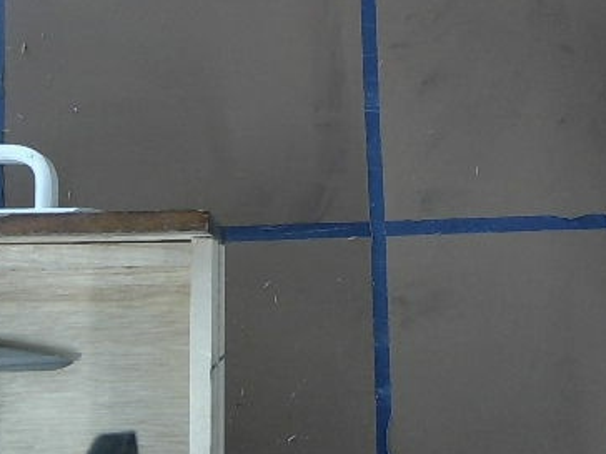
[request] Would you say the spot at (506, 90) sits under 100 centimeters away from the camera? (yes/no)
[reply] Yes
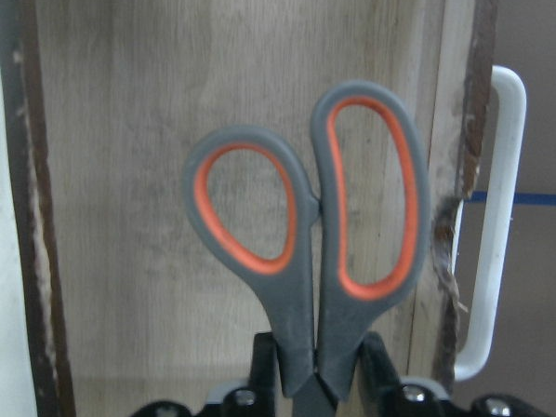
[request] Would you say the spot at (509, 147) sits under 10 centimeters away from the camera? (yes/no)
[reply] No
